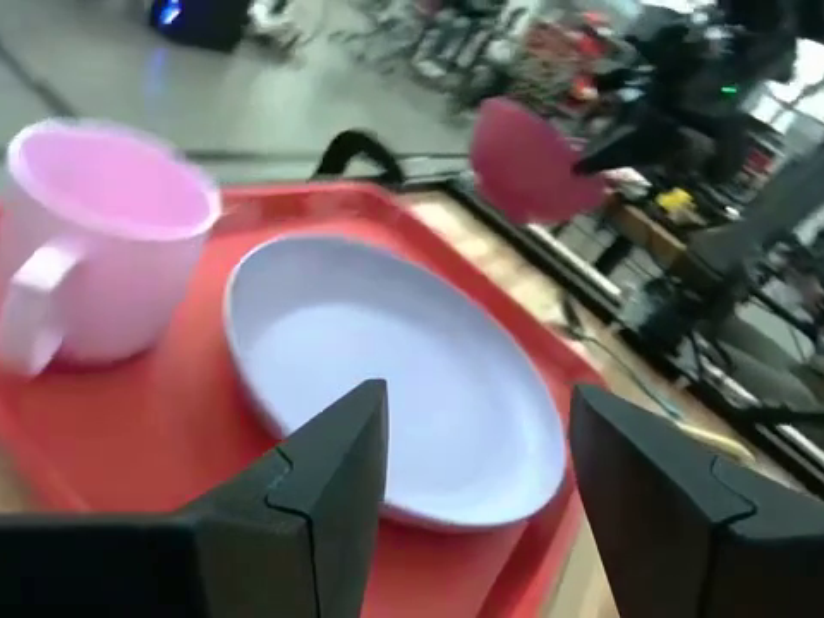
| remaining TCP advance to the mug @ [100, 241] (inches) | 5 |
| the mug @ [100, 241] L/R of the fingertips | left |
